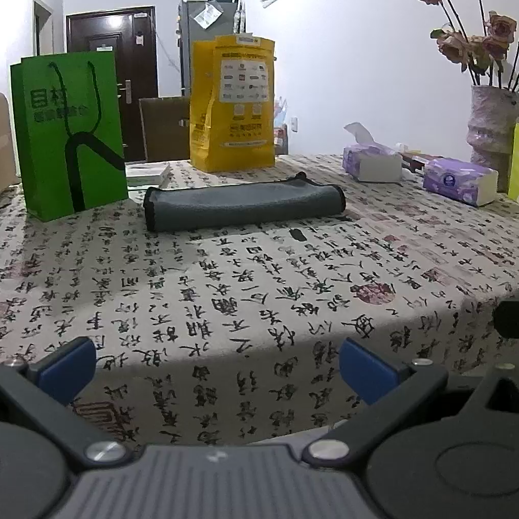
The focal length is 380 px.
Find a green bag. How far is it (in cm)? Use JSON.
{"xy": [70, 130], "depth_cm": 56.8}
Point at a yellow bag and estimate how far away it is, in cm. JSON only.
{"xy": [232, 109], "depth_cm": 78.9}
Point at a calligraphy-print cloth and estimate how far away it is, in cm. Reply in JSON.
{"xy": [221, 294], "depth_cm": 35.9}
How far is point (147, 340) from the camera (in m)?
0.294
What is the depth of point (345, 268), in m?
0.397
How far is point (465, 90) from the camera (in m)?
0.862
